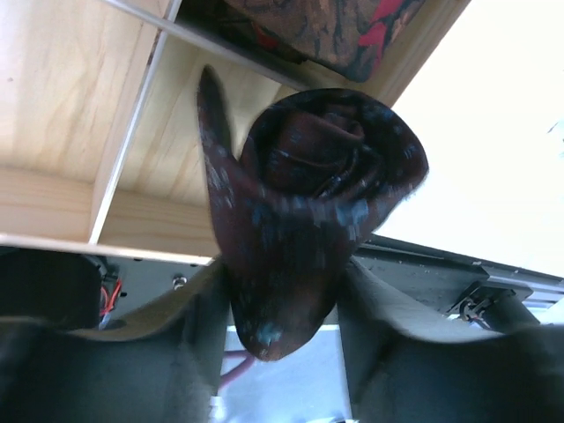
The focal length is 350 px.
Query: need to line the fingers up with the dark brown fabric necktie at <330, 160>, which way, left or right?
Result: right
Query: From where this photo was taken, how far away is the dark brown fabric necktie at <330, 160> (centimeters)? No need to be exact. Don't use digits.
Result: ten centimetres
